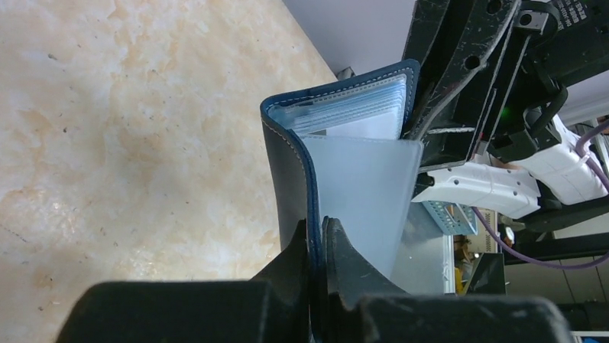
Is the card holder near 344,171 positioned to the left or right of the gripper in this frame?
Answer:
right
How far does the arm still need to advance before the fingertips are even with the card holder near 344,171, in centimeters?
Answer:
2.2
